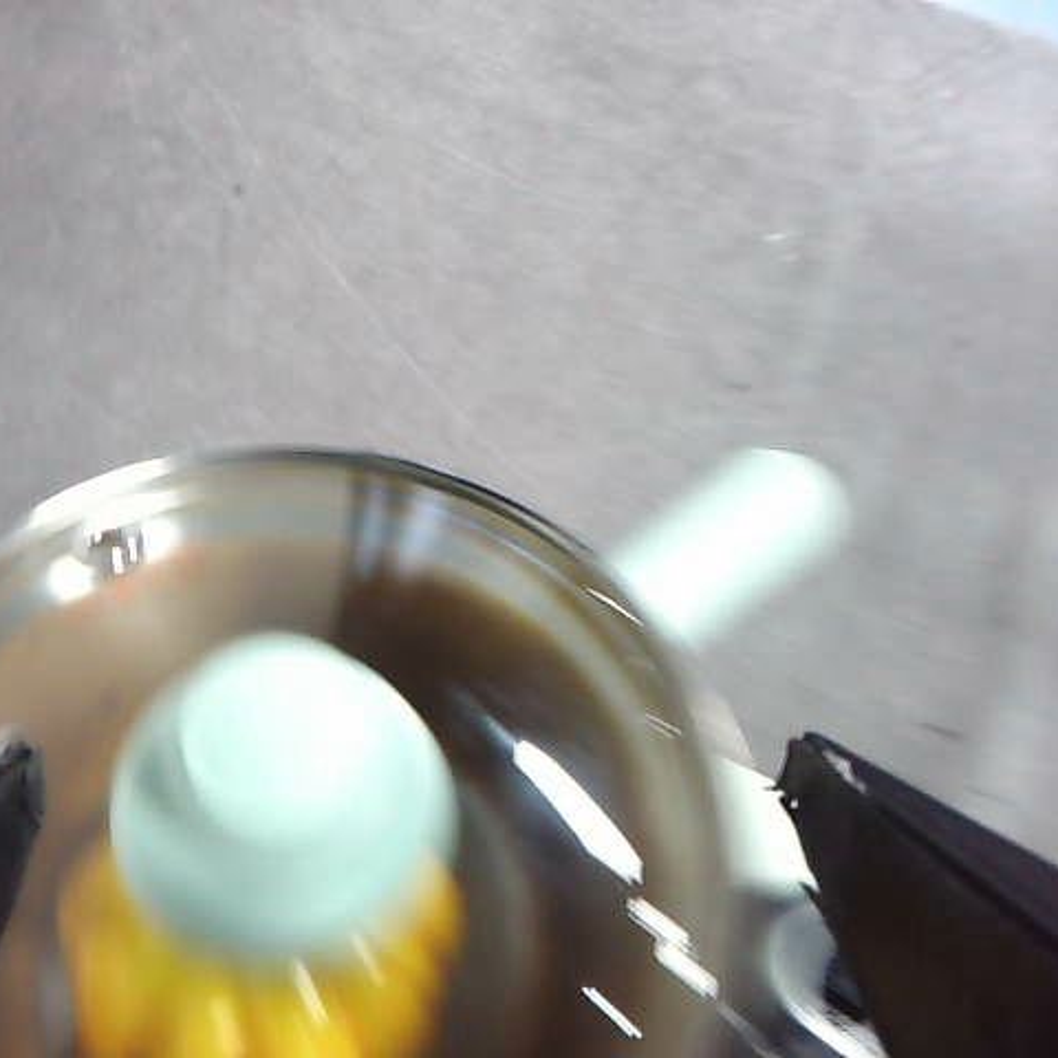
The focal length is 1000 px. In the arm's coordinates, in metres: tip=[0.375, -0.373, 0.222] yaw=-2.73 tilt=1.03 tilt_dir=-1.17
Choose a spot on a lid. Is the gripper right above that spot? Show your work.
Lid: at (532, 750)
Where the gripper would land: (420, 852)
Gap right in the picture: about 0.023 m
Gap up in the picture: about 0.033 m
Picture right, in the arm's axes = (cos(yaw), sin(yaw)) = (cos(-2.73), sin(-2.73)) = (-0.916, -0.400)
Picture up, in the arm's axes = (-sin(yaw), cos(yaw)) = (0.400, -0.916)
Move = gap right * picture right + gap up * picture up = 0.023 * (-0.916, -0.400) + 0.033 * (0.400, -0.916) = (-0.008, -0.039) m
Target = tip + move = (0.375, -0.373) + (-0.008, -0.039) = (0.367, -0.412) m
Length of the move = sqrt((-0.008)^2 + (-0.039)^2) = 0.040 m
Lined up (within 0.02 m)? 0.040 >= 0.02, so no
